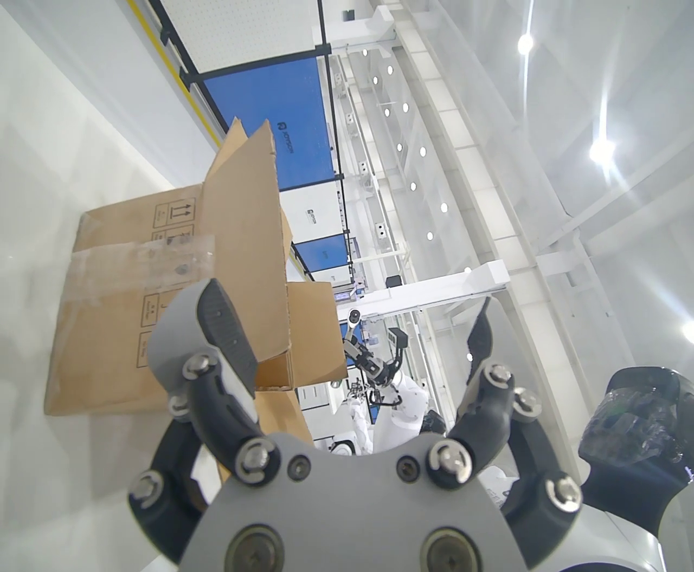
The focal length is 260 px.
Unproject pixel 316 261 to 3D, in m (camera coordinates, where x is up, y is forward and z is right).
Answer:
(0.451, 4.772, -0.667)

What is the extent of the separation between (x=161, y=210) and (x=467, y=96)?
261.69 inches

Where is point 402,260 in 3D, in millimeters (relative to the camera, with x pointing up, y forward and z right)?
(691, 6875, 1315)

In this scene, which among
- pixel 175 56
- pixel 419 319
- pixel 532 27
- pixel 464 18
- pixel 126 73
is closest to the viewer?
pixel 126 73

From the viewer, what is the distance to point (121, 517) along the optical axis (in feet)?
0.856

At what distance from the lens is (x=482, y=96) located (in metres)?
4.762

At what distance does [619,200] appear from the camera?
3.182 meters

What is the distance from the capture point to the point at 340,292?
6143mm

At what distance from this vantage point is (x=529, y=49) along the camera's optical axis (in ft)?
11.845

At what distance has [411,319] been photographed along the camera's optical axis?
721.8cm

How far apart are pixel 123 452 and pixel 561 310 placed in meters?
5.480

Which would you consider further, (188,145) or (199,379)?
(188,145)

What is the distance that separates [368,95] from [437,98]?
260.1 centimetres

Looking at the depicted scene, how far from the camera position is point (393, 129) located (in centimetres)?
703.6

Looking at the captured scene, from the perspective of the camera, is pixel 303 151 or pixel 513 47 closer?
pixel 303 151

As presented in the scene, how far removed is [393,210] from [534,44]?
4.092m

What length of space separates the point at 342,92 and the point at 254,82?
607.8cm

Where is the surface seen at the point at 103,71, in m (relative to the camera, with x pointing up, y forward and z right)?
(1.016, 1.095, -1.182)

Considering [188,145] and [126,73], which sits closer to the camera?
[126,73]

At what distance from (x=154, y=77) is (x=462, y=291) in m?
5.099

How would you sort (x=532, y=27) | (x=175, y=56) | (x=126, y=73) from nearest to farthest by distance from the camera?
(x=126, y=73) → (x=175, y=56) → (x=532, y=27)

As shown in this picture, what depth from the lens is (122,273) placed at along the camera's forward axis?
0.803 ft

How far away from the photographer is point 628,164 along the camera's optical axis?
9.649 ft
